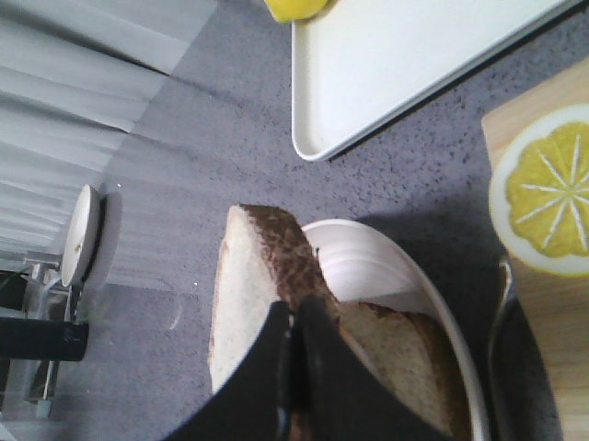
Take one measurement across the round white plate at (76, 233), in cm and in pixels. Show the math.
Physical span ≈ 20.3 cm
Edges: (71, 284), (92, 187)
Apparent span = sqrt((92 - 71)^2 + (284 - 187)^2) = 99 px
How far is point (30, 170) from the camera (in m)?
1.041
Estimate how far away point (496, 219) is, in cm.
17.5
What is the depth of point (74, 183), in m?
1.104
